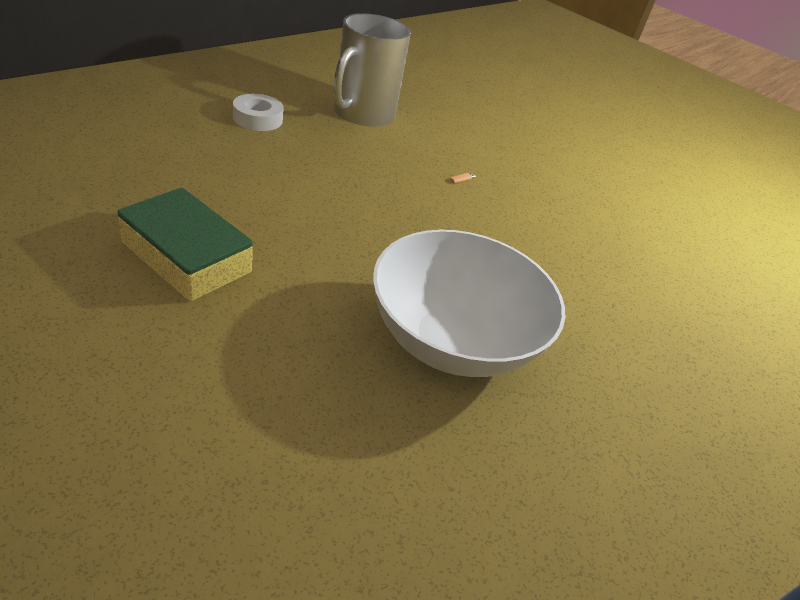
- How far does the bowl at (466,302) lie from the point of view of this shot?
- 58.4 centimetres
- What is the distance between the camera and the sponge at (185,242)?
- 53.1 centimetres
- the depth at the spot at (291,64)?
- 92.7 centimetres
- From this vantage point, how far off is the spot at (117,320)?
- 50.1 centimetres
- Not the pixel distance, the real one: how far is the mug at (370,69) from the spot at (488,339)?
- 40.4 centimetres
- The spot at (395,70) and the spot at (50,509): which of them is farther from the lens?
- The spot at (395,70)
- Does the camera see the mug at (370,69) at a greater distance than the spot at (488,339)?
- Yes
- What is the depth value of the spot at (600,529)?
- 43.8 centimetres
